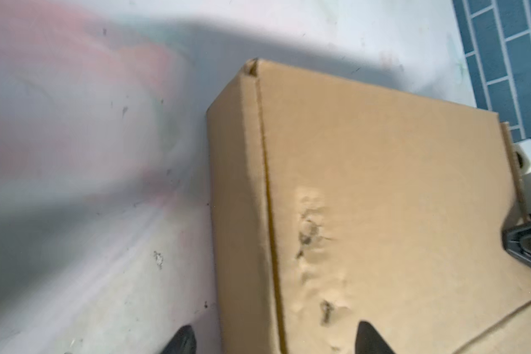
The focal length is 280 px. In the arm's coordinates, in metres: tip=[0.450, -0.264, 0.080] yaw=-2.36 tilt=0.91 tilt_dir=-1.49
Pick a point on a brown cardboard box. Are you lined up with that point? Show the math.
Brown cardboard box: at (364, 189)
Where the gripper would land if lowered straight down: (183, 298)
Gap right in the picture ≈ 0.075 m
Gap up in the picture ≈ 0.052 m
Picture right, in the arm's axes = (cos(yaw), sin(yaw)) = (cos(-2.36), sin(-2.36)) = (-0.710, -0.704)
Picture up, in the arm's axes = (-sin(yaw), cos(yaw)) = (0.704, -0.710)
Move = gap right × picture right + gap up × picture up = 0.075 × (-0.710, -0.704) + 0.052 × (0.704, -0.710) = (-0.017, -0.090) m
New position = tip + move = (0.450, -0.264) + (-0.017, -0.090) = (0.433, -0.354) m
Length of the move = √((-0.017)² + (-0.090)²) = 0.092 m
Lined up (within 0.02 m)? 0.092 ≥ 0.02, so no
